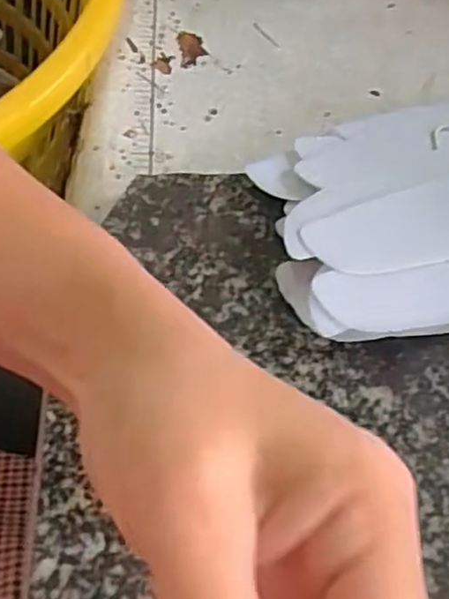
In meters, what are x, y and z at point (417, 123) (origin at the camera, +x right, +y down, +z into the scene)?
(0.109, -0.100, 0.385)

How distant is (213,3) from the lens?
46.5cm

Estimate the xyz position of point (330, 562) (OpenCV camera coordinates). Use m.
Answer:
(0.020, 0.049, 0.142)

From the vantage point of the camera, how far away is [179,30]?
450mm

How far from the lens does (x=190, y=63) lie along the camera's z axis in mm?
436

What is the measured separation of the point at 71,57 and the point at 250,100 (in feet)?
0.36

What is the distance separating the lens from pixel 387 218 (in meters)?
0.34

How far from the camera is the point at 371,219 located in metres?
0.34

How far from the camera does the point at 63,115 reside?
0.42 meters

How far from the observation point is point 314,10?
0.47 m

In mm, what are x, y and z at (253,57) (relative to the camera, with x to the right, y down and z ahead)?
(19, -158, 443)

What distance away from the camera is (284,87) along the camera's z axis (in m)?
0.43

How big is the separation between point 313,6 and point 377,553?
41.9cm

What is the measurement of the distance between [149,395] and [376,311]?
0.19 m

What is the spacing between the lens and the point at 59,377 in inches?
7.48

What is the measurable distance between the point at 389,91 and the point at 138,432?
1.168ft

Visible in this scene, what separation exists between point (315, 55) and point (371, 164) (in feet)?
0.44

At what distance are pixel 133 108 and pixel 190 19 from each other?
92 millimetres
